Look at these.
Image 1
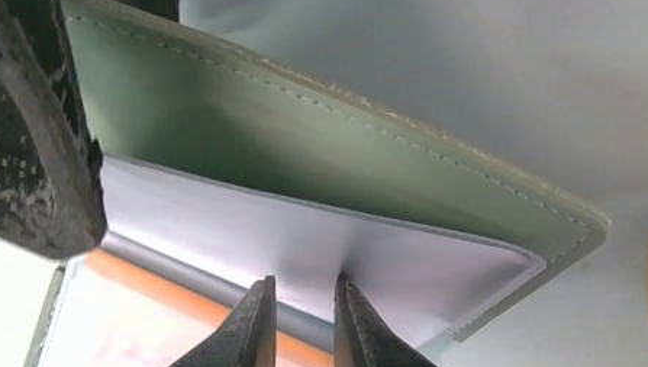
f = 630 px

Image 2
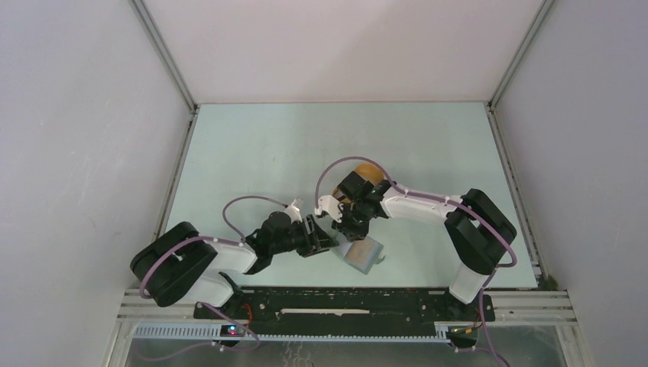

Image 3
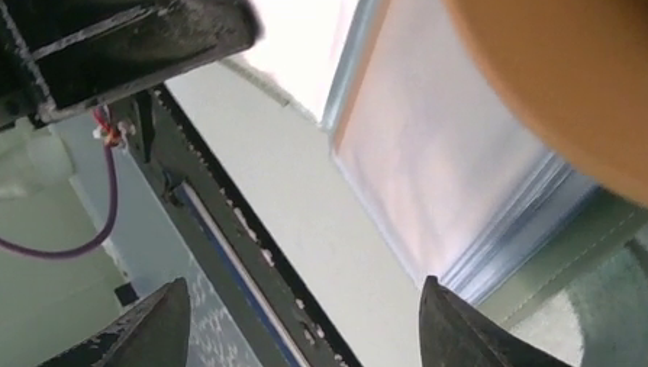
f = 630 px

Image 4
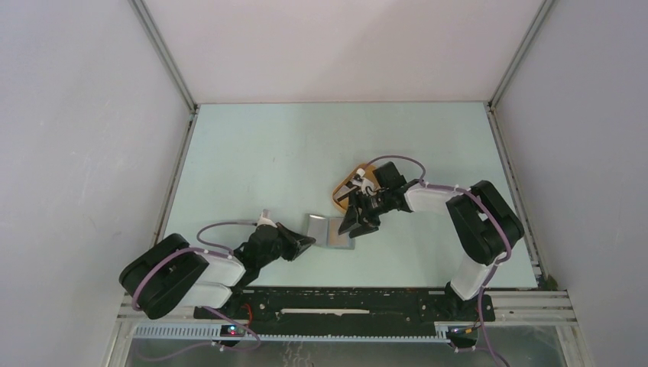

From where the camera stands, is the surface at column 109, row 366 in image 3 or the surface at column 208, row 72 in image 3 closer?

Looks like the surface at column 109, row 366 in image 3.

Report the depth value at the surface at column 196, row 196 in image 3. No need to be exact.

The surface at column 196, row 196 in image 3 sits about 391 mm away.

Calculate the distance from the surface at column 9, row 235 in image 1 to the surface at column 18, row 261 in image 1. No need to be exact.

Just about 92 mm.

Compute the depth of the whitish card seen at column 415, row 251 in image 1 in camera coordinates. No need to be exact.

It's about 126 mm away.

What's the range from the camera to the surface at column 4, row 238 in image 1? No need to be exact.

The surface at column 4, row 238 in image 1 sits about 97 mm away.

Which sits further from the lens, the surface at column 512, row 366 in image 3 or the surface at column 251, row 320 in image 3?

The surface at column 251, row 320 in image 3, by depth.

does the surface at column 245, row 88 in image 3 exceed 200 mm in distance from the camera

yes

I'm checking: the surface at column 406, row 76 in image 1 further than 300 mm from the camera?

no

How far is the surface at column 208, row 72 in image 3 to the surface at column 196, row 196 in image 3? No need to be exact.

I'd say 118 mm.

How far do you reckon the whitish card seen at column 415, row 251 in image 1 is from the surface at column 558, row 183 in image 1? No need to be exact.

Roughly 49 mm in a straight line.

